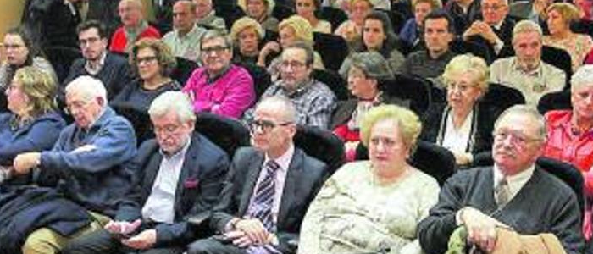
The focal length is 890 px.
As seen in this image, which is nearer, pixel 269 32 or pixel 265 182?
pixel 265 182

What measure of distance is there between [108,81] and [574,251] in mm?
3388

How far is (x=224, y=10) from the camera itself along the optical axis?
7.39m

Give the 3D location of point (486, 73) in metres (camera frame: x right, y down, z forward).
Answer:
(0.84, -0.24, 3.88)

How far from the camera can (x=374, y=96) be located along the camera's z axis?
4.32m

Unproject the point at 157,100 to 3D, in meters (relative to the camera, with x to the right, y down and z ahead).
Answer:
(-0.57, -0.11, 3.65)

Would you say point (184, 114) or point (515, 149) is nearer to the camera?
point (515, 149)

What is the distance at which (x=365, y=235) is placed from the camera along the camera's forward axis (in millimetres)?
3083

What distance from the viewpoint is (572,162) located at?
3.50 metres

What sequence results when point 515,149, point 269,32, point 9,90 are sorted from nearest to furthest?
1. point 515,149
2. point 9,90
3. point 269,32

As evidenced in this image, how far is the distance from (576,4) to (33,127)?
377 cm

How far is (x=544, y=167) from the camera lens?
306cm

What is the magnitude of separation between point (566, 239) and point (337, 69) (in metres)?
3.13

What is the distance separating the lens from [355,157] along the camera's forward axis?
3.60m

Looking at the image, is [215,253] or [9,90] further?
[9,90]

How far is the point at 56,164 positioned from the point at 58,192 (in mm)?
210

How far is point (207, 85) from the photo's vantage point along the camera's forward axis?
16.5ft

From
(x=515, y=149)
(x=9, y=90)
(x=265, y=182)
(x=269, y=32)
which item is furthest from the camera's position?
(x=269, y=32)

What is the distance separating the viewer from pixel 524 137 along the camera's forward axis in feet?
9.28

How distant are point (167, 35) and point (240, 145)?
260 cm

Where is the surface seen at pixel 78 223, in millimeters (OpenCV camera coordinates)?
(-900, 398, 3712)

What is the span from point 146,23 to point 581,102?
396 centimetres

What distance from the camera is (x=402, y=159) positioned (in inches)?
125
